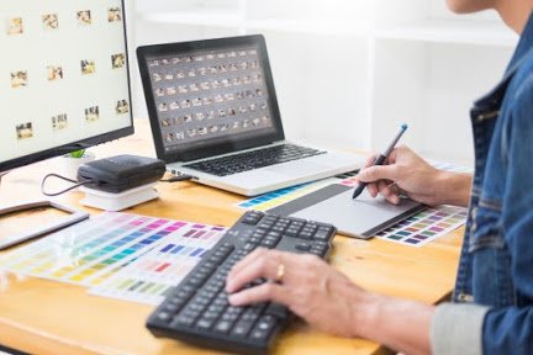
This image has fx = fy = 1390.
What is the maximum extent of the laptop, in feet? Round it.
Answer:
1 ft
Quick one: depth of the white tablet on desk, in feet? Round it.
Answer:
6 ft
